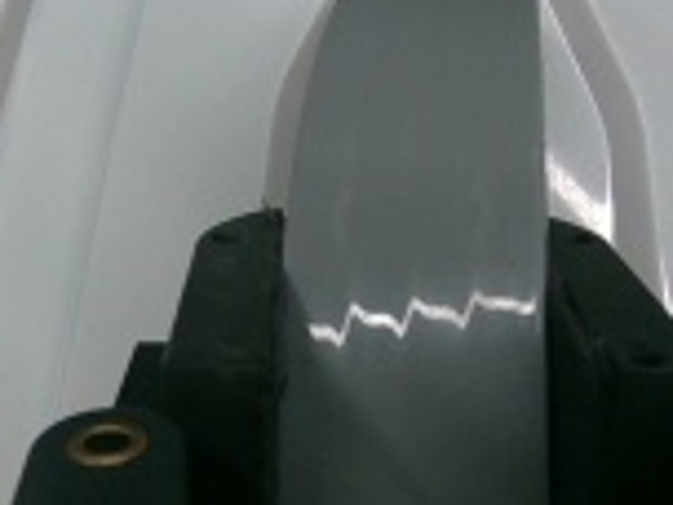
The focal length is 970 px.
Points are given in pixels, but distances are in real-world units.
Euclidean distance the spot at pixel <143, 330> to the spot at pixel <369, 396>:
0.060 metres
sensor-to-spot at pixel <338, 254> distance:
0.091 metres
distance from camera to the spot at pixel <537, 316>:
0.088 metres
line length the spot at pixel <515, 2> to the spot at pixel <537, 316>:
0.044 metres
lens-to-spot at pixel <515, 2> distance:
0.114 metres
